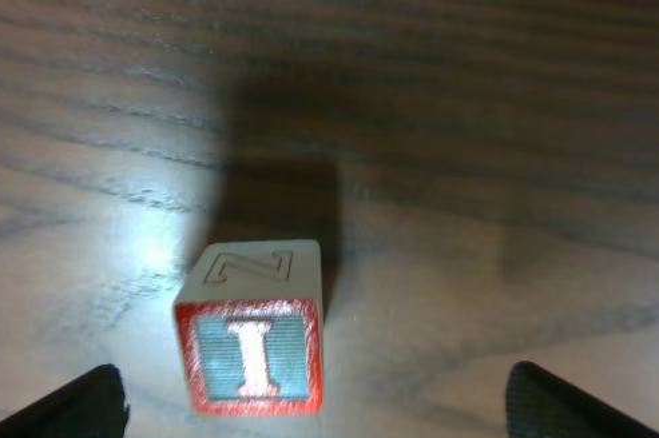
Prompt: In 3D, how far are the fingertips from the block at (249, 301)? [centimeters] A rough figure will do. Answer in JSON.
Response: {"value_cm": 3}

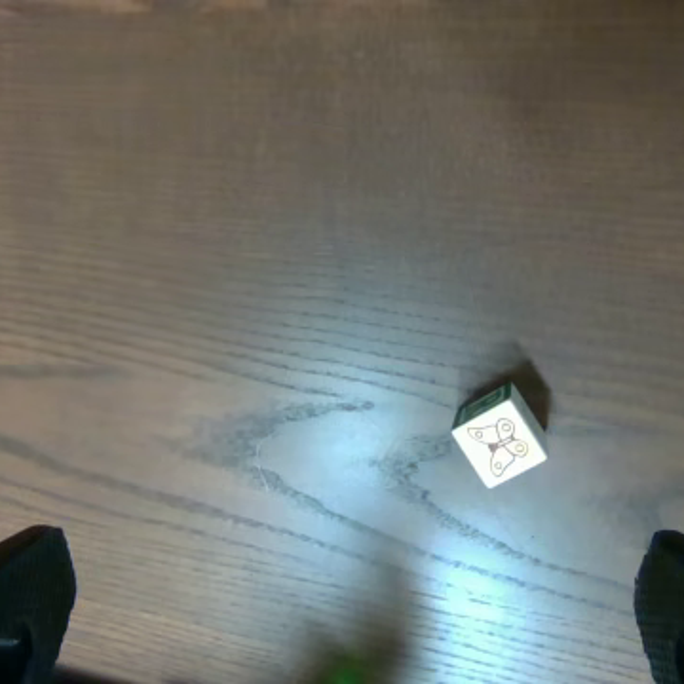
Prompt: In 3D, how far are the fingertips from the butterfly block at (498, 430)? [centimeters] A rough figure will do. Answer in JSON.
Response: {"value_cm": 18}

